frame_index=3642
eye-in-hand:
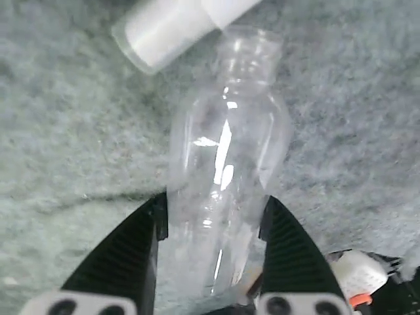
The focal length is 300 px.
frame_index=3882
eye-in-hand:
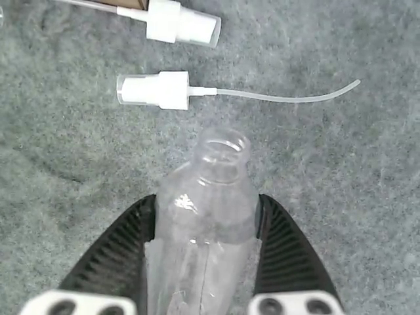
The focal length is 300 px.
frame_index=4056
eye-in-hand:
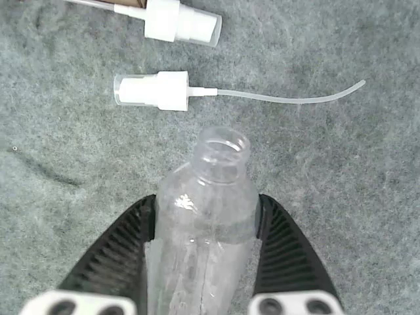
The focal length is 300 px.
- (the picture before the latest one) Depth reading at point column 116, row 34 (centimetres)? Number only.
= 18.9
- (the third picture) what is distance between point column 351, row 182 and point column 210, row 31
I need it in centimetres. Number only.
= 14.1
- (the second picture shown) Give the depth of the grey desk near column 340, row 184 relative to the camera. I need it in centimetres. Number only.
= 21.8
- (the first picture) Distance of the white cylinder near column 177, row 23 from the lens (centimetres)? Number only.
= 9.0
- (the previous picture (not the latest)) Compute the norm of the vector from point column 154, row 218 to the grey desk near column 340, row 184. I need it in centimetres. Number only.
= 14.9
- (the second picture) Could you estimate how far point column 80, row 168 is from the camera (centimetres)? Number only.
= 20.1
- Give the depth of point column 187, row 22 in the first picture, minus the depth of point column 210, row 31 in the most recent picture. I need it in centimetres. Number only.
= -8.2
